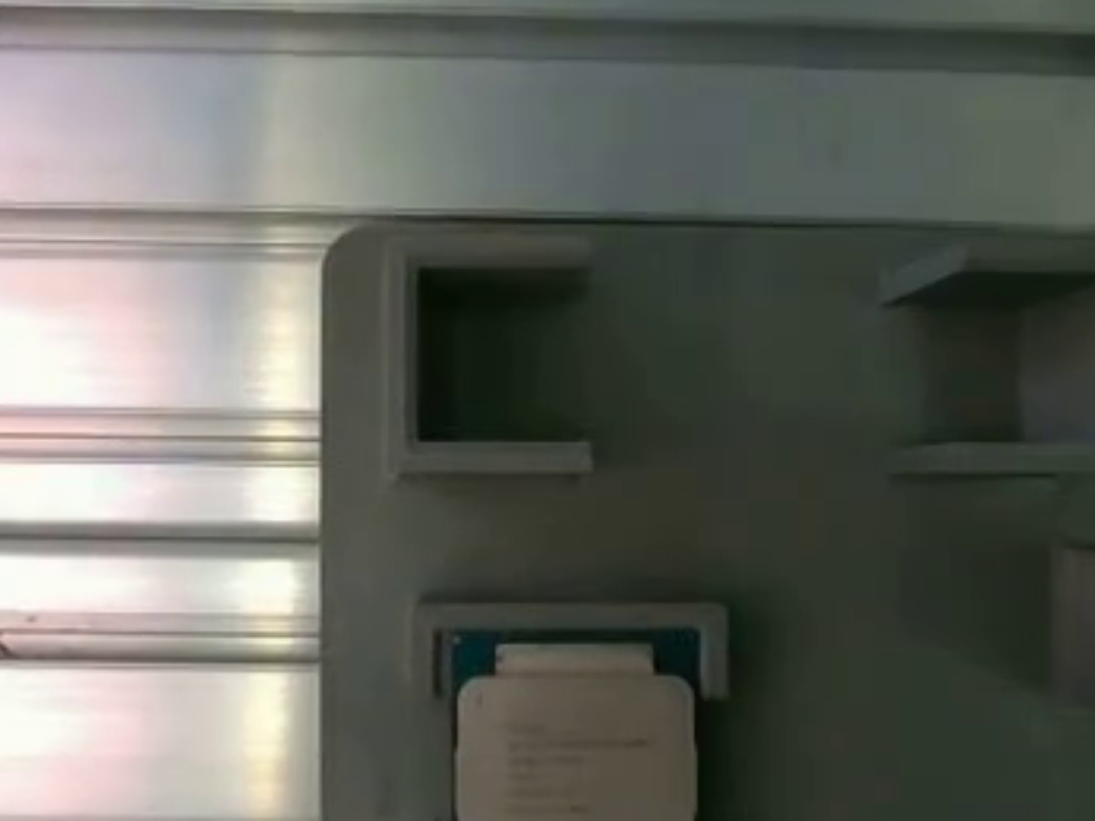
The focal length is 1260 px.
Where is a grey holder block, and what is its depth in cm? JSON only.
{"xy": [1033, 336], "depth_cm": 23.3}
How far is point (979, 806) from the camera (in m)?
0.24
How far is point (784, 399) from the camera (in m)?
0.24
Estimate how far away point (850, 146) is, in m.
0.24
